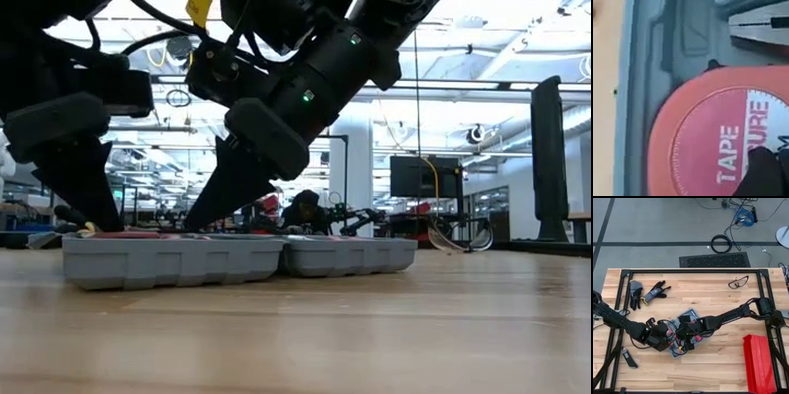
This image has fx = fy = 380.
Let me know the depth of the red tape measure @ (712,147). (in m)

0.106

What is the distance between the spot at (715,33) and the red tape measure @ (712,147), measured point to point? (in m)

0.036

Estimate the true distance between the spot at (663,18) and the spot at (744,70). (in m)

0.030

From this vantage point, how far off is the spot at (678,131)? (in m)

0.109

With the spot at (744,70) as zero, what's the depth of the spot at (605,150)? (in m)

0.026

If you stretched a string from the spot at (712,165) straight to the spot at (678,131), how long would it be? (in m)

0.014

